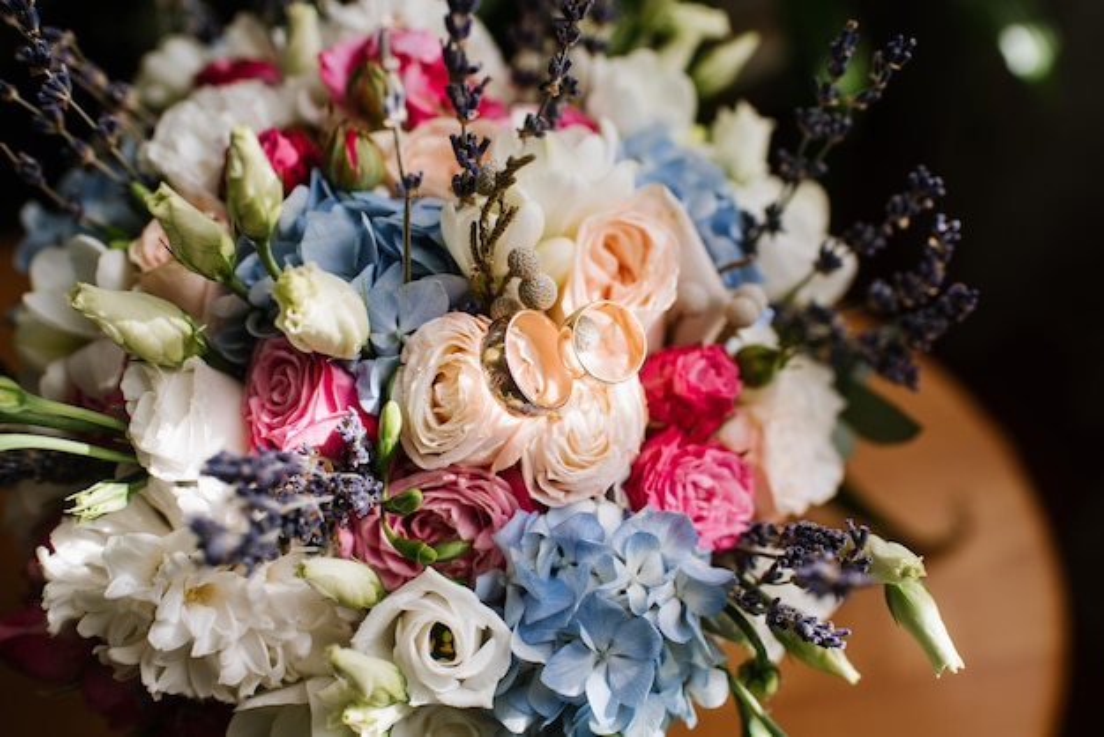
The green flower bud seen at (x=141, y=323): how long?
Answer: 3.7 centimetres
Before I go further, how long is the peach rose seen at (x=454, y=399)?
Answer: 3.9 centimetres
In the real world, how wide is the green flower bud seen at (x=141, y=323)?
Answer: 1.5 centimetres
